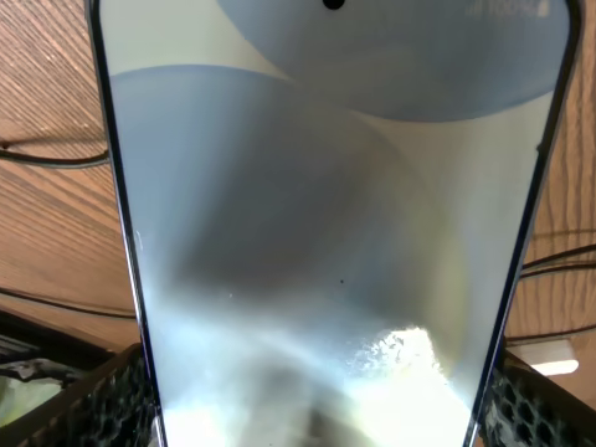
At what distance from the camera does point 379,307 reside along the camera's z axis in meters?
0.080

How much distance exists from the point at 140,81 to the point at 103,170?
162 mm

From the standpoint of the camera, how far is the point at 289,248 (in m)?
0.077

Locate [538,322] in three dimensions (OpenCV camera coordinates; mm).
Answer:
(236, 97, 379)

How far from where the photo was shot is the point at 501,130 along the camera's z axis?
65 mm

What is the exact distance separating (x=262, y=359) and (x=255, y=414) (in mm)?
15

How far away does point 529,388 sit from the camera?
0.071 metres

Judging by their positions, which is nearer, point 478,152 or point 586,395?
point 478,152

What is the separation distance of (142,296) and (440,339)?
6.1 centimetres

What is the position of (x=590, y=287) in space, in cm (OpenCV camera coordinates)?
(24.1, 5.3, 31.5)

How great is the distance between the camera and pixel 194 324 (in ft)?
0.278

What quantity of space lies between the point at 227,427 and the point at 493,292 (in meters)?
0.066

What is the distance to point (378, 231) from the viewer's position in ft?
0.244

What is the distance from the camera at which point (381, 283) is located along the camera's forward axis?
3.07 inches

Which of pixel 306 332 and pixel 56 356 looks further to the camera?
pixel 56 356

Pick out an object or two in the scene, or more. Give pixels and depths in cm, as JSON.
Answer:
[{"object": "phone", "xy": [324, 224], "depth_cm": 7.5}]

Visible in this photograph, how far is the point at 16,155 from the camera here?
204 mm

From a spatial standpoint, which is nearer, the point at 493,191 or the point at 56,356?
the point at 493,191
